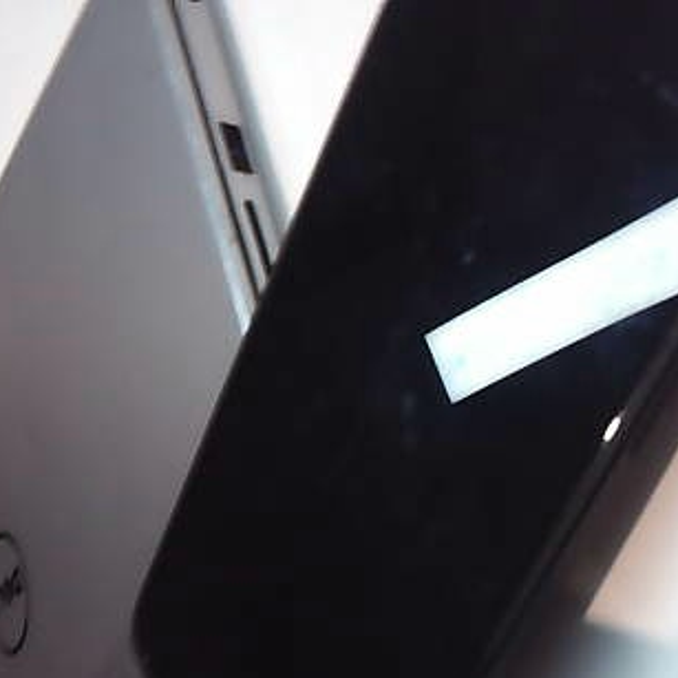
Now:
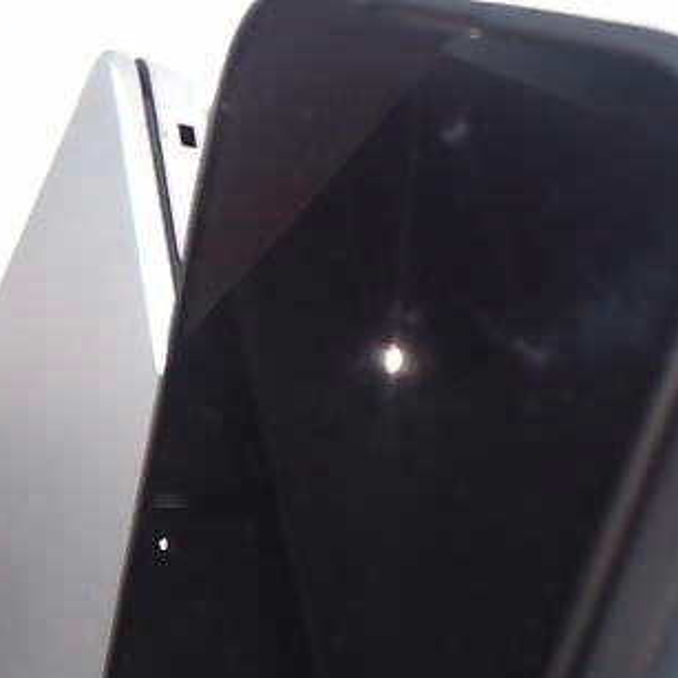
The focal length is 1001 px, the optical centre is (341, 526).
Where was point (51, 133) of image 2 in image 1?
[34, 48]
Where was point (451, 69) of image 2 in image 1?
out of view
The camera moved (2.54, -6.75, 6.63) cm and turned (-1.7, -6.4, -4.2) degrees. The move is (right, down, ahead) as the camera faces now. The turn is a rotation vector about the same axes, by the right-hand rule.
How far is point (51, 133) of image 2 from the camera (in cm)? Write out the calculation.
In image 1: (34, 48)
Lens distortion: small
Corrected for the turn = (34, 48) rotated by (1.7, 6.4, 4.2) degrees = (185, 7)
Parallax in x = 185 − 51 = 134 px
Pixels from centre = 185 − 341 = -156 px
Depth = (focal length × move right − pixels from centre × move ahead) ÷ parallax = (1001 × 2.54 − (-156) × 6.63) ÷ 134 = (2542.54 − (-1034.28)) ÷ 134 = 3576.82 ÷ 134 = 26.7 cm
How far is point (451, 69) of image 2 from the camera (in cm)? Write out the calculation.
In image 1: out of view, so can't triangulate
Depth by eye ≈ 8.2 cm
